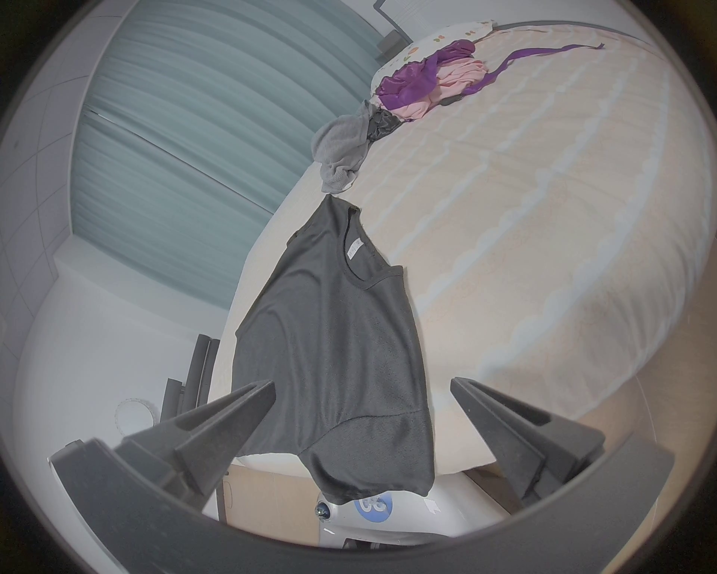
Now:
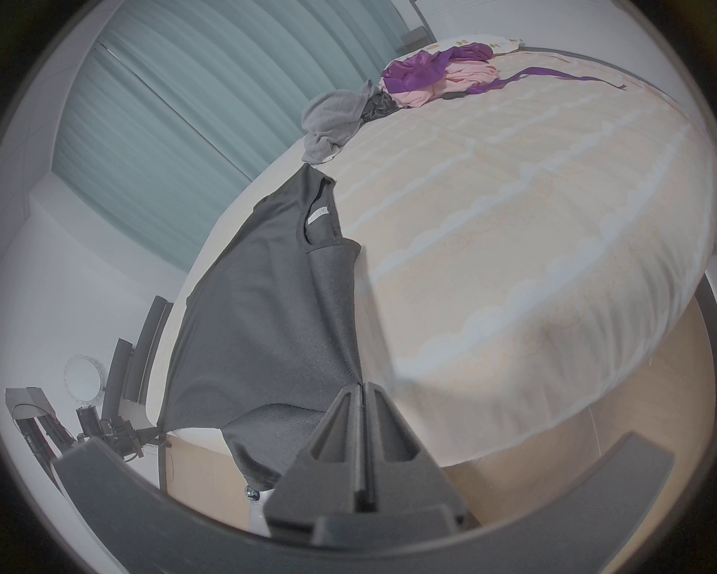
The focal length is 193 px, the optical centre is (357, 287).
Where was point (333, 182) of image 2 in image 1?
[358, 210]
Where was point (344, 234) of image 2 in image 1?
[390, 263]
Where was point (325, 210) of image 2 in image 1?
[360, 240]
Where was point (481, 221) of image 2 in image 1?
[511, 236]
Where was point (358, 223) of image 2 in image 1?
[398, 250]
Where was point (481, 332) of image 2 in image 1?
[526, 339]
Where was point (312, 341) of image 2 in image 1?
[381, 366]
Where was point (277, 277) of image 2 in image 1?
[330, 311]
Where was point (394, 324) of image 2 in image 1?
[452, 342]
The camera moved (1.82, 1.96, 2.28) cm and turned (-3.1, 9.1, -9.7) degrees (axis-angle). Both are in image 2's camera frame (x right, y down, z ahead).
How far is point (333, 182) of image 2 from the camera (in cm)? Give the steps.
Match in image 1: (358, 210)
Lens distortion: too large to triangulate
Estimated depth ≈ 28.8 cm
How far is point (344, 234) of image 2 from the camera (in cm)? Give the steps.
Match in image 1: (390, 263)
Lens distortion: small
Without the rotation = (390, 263) rotated by (3.1, -9.1, 9.7) degrees = (364, 256)
Shift in y = 256 - 234 = 22 px
Pixels from centre = 256 - 287 = -31 px
Depth = (focal length × move down - pixels from centre × move ahead) / shift = (193 × 1.96 - (-31) × 2.28) / 22 = (378.28 - (-70.68)) / 22 = 448.96 / 22 = 20.4 cm
